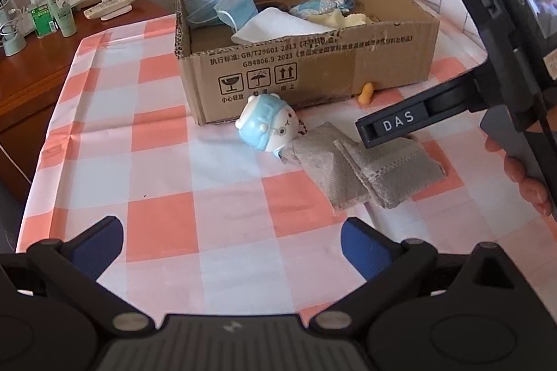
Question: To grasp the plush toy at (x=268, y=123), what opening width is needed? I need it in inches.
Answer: 1.8 in

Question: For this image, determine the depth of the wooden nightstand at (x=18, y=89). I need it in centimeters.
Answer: 53.7 cm

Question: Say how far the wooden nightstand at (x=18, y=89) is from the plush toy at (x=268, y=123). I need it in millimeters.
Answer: 503 mm

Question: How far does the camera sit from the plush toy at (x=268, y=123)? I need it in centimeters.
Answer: 26.4 cm

